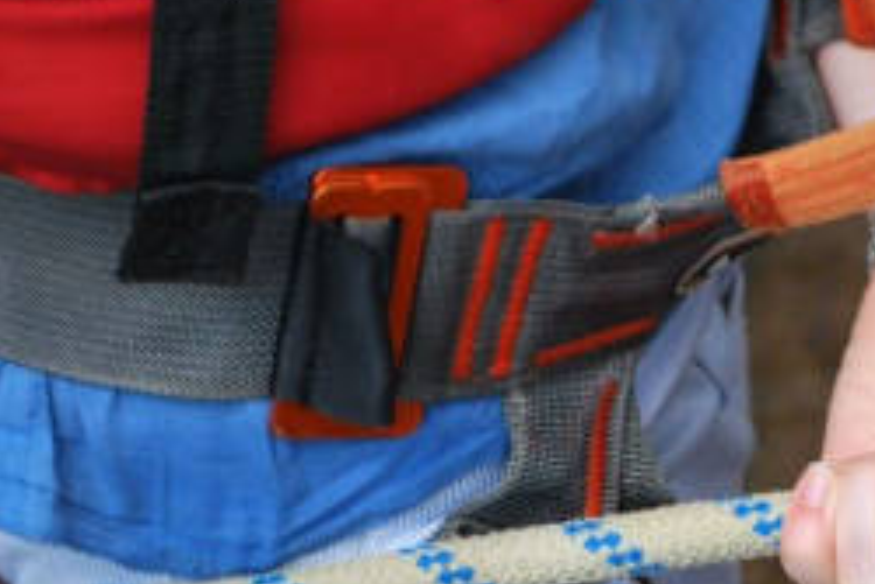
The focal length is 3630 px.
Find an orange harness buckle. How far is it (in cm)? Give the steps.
Position in the image: (404, 274)
Edge pixels: (341, 438), (407, 166)
Apparent size = √((407 - 341)² + (438 - 166)²) = 280 px
True size ≈ 6.8 cm
Distance = focal length × true size / apparent size = 3630 × 6.8 / 280 = 88.2 cm
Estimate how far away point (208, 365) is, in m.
0.890
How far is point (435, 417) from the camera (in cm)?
93.2
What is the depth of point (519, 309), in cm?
91.3
